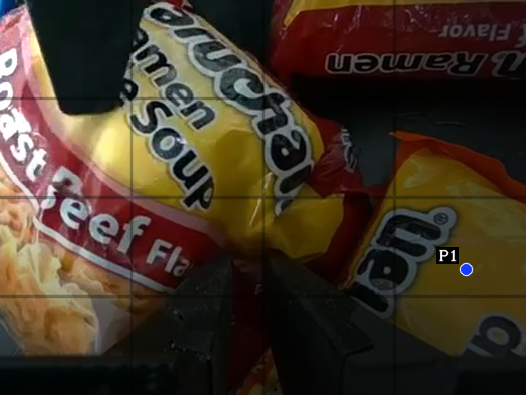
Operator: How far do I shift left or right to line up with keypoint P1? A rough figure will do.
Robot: 46 millimeters right, approximately.
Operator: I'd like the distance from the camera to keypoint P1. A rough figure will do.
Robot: It's 91 millimeters away.
